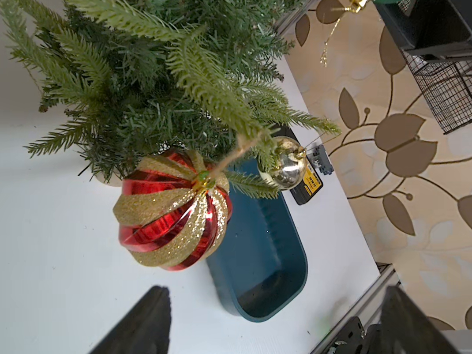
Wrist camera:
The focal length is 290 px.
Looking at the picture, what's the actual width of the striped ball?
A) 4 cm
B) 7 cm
B) 7 cm

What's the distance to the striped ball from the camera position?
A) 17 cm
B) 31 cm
A) 17 cm

